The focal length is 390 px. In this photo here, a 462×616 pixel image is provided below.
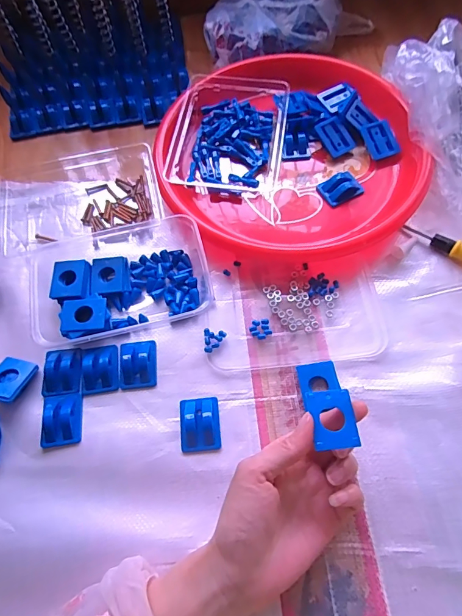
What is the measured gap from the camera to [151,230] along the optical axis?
1.444 feet

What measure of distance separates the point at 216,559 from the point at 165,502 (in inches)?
3.02

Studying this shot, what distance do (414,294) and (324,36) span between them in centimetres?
39.0

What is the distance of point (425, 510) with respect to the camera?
0.308 metres

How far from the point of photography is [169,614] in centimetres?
24.6

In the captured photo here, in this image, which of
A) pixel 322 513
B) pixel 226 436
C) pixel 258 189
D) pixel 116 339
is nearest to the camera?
pixel 322 513

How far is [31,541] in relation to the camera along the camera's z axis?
1.009 feet

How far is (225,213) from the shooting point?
44.7 centimetres

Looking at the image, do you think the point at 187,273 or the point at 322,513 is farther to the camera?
the point at 187,273

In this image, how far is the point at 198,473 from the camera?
326 millimetres

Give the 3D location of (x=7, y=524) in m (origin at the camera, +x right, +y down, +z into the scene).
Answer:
(-0.179, 0.172, 0.314)

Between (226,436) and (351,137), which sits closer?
(226,436)

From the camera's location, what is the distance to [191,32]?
1.950 ft

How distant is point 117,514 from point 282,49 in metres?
0.572

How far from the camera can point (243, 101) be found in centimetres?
49.0

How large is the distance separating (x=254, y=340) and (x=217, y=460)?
11.3cm

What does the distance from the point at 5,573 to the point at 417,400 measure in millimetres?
359

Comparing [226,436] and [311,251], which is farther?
[311,251]

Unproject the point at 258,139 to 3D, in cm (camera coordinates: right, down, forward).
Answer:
(3.4, -20.8, 48.7)

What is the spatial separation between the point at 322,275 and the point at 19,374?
0.992 feet

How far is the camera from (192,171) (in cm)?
45.8

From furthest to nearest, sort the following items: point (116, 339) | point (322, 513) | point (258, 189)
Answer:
point (258, 189), point (116, 339), point (322, 513)

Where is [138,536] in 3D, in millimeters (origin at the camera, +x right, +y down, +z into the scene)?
(-72, 178, 307)
